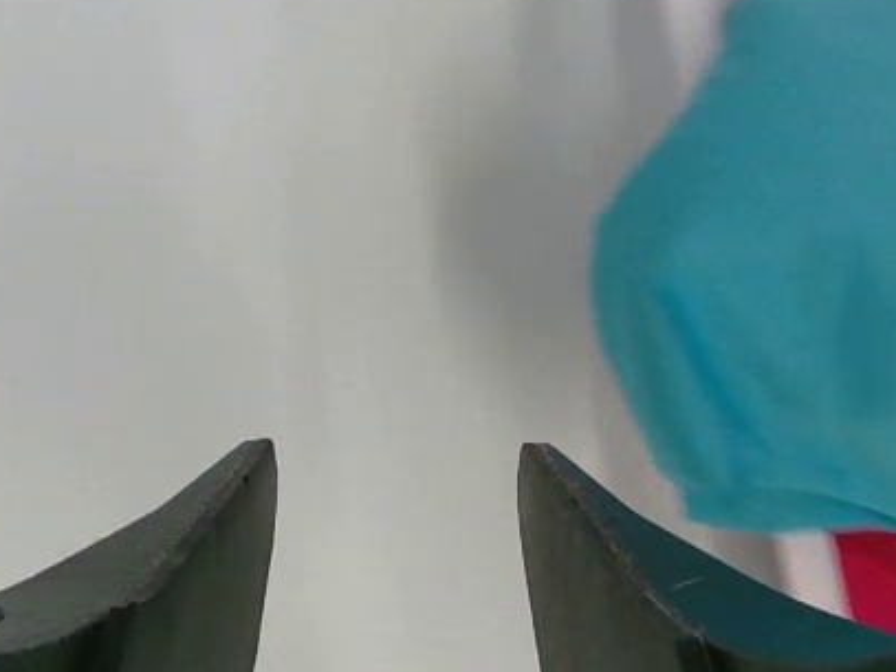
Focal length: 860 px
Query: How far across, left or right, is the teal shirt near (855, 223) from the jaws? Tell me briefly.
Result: Looks like 0.11 m to the right.
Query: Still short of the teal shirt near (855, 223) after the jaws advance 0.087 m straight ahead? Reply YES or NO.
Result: NO
